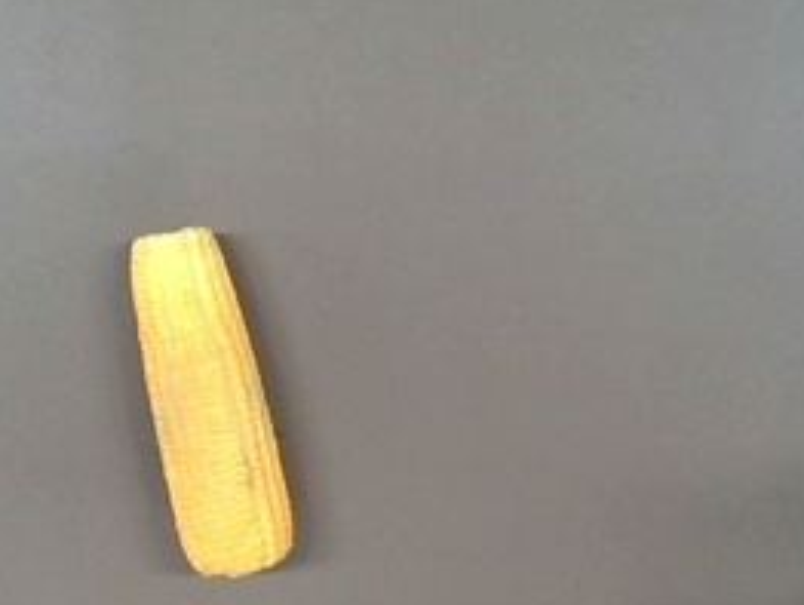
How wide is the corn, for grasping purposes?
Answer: roughly 5 cm
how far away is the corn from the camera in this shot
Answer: roughly 50 cm
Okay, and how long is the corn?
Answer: roughly 15 cm
